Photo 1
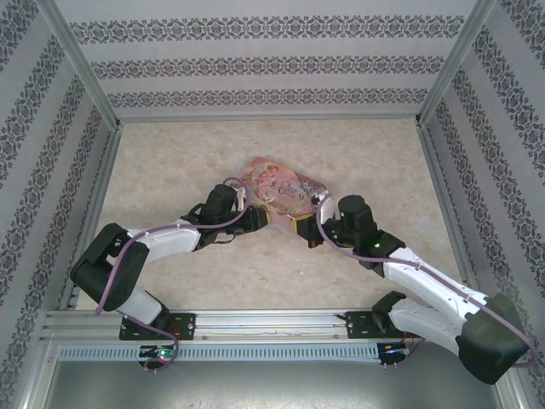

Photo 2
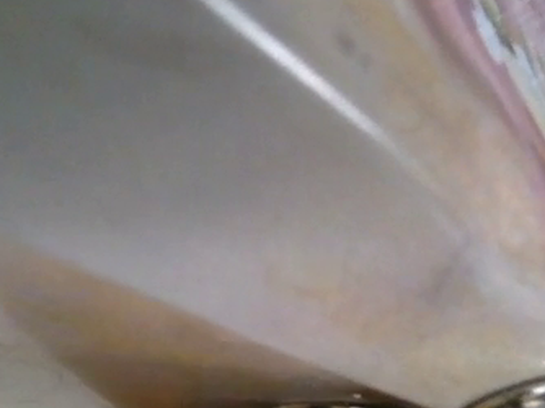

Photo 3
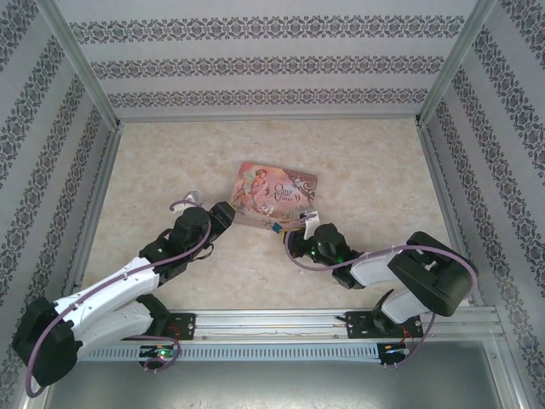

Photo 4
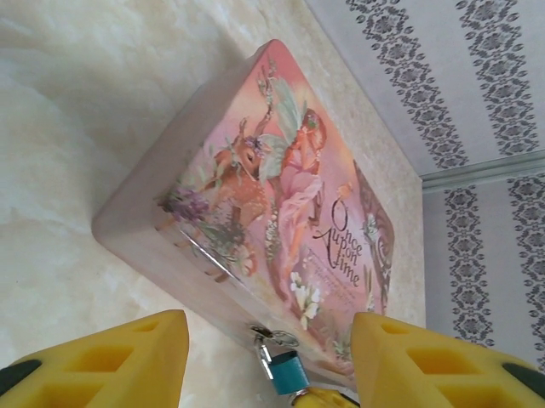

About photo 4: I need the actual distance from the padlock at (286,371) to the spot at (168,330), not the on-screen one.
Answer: About 18.1 cm.
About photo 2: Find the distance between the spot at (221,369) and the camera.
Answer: About 6.4 cm.
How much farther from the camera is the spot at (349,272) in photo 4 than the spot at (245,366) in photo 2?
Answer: 21.3 cm.
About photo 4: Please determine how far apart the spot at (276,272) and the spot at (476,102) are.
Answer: About 65.0 cm.
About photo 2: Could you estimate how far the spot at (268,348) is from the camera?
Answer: About 5.9 cm.
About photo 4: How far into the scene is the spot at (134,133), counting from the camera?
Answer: About 23.9 cm.
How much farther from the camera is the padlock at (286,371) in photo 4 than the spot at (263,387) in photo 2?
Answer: 16.5 cm.
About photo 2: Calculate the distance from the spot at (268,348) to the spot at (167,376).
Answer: About 1.4 cm.
